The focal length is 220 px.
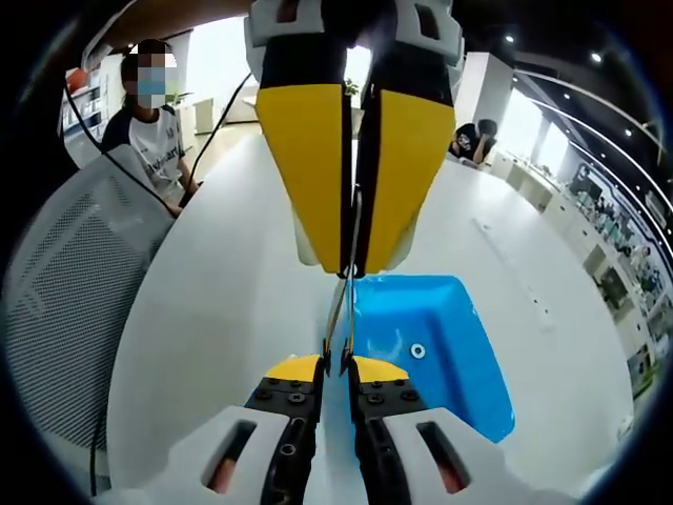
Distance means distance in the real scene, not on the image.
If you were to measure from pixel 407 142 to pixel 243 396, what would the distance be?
0.641 ft

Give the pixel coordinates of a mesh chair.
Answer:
(74, 306)

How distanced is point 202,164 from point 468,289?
9.105 ft

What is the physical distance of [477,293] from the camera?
268 millimetres

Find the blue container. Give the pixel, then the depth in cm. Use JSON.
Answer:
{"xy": [463, 367], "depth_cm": 17.2}

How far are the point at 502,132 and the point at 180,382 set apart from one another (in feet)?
15.10

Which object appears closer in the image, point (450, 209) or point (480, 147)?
point (450, 209)

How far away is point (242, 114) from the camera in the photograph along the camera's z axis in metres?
3.38

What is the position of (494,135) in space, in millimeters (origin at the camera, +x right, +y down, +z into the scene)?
(1473, -1155, 1472)

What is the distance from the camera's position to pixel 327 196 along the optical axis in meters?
0.05

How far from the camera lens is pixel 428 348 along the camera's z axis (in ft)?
0.65

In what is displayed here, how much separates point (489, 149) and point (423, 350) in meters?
2.24

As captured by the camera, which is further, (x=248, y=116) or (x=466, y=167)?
(x=248, y=116)

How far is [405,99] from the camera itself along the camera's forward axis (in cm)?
4.2

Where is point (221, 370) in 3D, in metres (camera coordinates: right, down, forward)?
(-0.101, 0.098, 0.155)

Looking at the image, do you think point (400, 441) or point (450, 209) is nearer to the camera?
point (400, 441)

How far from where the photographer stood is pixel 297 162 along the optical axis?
0.150 feet

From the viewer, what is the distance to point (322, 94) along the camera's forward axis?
4.1 cm

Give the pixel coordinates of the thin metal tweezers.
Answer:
(351,306)

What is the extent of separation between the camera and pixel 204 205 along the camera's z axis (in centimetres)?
31.7
